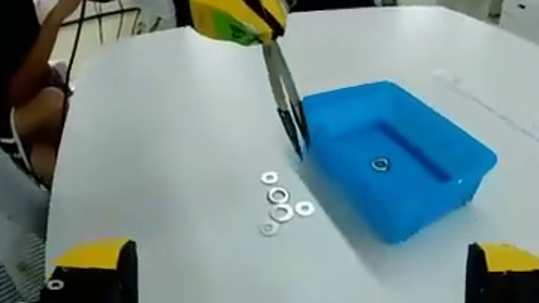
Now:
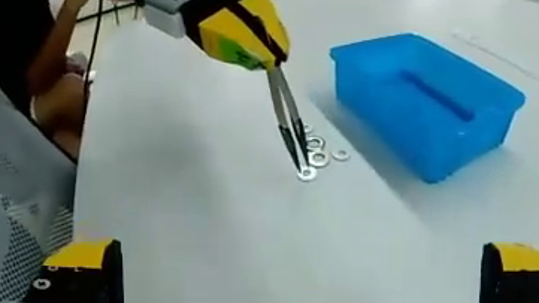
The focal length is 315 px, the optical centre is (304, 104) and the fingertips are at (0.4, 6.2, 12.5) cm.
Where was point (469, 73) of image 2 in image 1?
[443, 129]
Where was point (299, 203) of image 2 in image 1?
[260, 257]
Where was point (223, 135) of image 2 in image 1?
[198, 166]
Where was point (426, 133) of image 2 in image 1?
[392, 192]
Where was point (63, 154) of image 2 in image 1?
[36, 182]
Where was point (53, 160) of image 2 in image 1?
[25, 189]
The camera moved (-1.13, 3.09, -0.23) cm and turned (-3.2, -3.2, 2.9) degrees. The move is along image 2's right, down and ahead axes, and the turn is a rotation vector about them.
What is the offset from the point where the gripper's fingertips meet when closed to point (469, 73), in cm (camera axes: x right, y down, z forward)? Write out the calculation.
In image 1: (443, 129)
Lens distortion: too large to triangulate
Estimated depth ≈ 28.8 cm
Right of the camera ≈ 16.7 cm
Down from the camera ≈ -3.1 cm
From the fingertips = (right, down, depth) − fingertips = (16.7, -3.1, 28.8) − (0.4, 6.2, 12.5) = (16.3, -9.3, 16.3) cm
Between the fingers? no
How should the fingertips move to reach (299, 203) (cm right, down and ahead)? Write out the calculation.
In image 1: (260, 257)
Lens distortion: too large to triangulate
Estimated depth ≈ 21.8 cm
Right of the camera ≈ -0.4 cm
Down from the camera ≈ 7.1 cm
From the fingertips = (right, down, depth) − fingertips = (-0.4, 7.1, 21.8) − (0.4, 6.2, 12.5) = (-0.8, 0.9, 9.3) cm
Between the fingers? no
